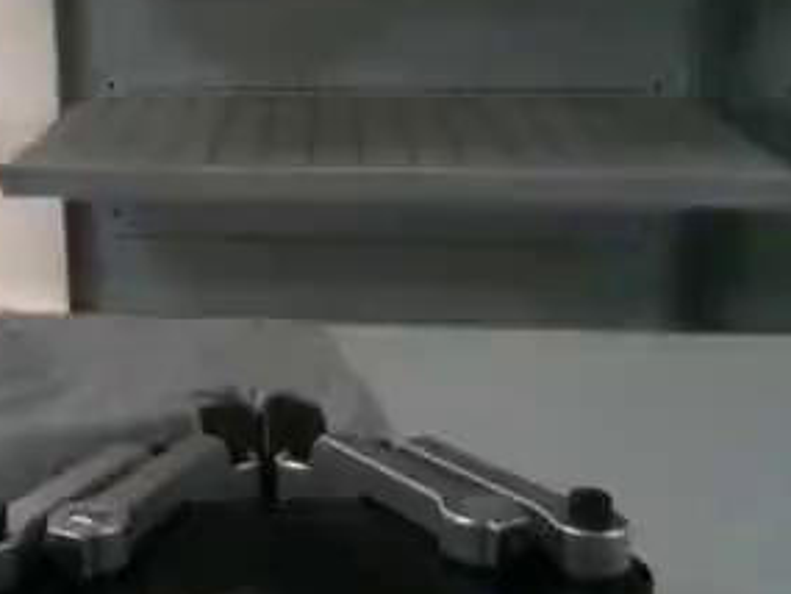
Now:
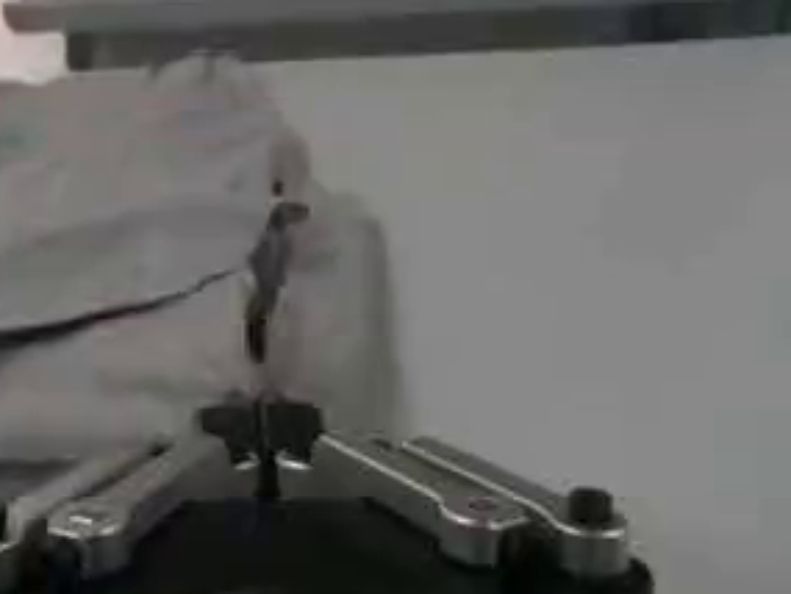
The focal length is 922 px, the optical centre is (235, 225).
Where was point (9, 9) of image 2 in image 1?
[2, 171]
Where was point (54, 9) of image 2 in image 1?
[51, 173]
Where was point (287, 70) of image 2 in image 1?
[334, 344]
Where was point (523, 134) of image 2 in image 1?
[679, 515]
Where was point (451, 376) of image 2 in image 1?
out of view
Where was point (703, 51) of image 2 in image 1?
out of view
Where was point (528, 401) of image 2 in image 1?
out of view
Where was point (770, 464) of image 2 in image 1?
out of view
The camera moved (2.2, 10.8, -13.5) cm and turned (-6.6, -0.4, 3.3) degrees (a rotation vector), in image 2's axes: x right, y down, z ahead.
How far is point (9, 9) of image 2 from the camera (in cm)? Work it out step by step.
Match in image 1: (2, 171)
Lens distortion: small
With the camera's turn undone = (2, 171) rotated by (6.6, 0.4, -3.3) degrees = (0, 77)
Parallax in y = 77 − 9 = 68 px
Pixels from centre = 77 − 225 = -148 px
Depth = (focal length × move down − pixels from centre × move ahead) / parallax = (922 × 10.8 − (-148) × (-13.5)) / 68 = (9957.6 − 1998) / 68 = 7959.6 / 68 = 117.1 cm
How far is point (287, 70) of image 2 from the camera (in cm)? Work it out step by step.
Match in image 1: (334, 344)
Lens distortion: small
With the camera's turn undone = (334, 344) rotated by (6.6, 0.4, -3.3) degrees = (343, 231)
Parallax in y = 231 − 70 = 161 px
Pixels from centre = 231 − 225 = 6 px
Depth = (focal length × move down − pixels from centre × move ahead) / parallax = (922 × 10.8 − 6 × (-13.5)) / 161 = (9957.6 − (-81)) / 161 = 10038.6 / 161 = 62.4 cm
